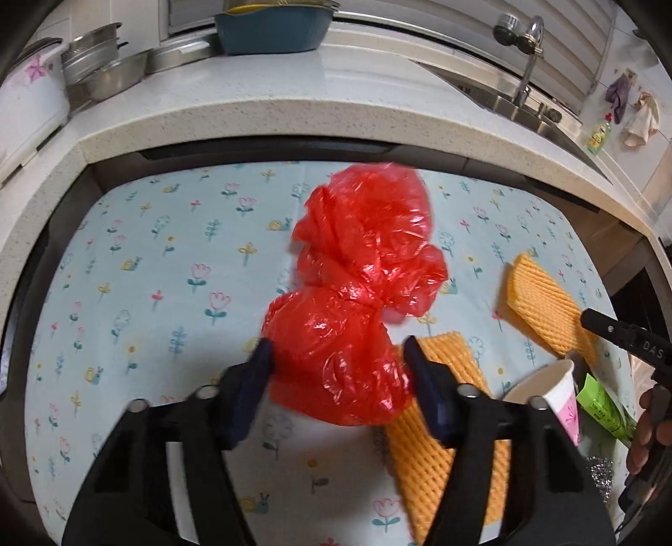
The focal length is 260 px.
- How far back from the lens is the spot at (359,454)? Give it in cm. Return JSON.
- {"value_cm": 11.4}
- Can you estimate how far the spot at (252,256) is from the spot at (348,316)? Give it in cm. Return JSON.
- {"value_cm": 10.1}
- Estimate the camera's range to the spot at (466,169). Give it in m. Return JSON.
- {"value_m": 0.281}
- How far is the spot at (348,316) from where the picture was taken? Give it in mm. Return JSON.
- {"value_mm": 110}
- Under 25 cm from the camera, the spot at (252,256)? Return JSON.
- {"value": true}
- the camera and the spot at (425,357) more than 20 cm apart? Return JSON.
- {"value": false}
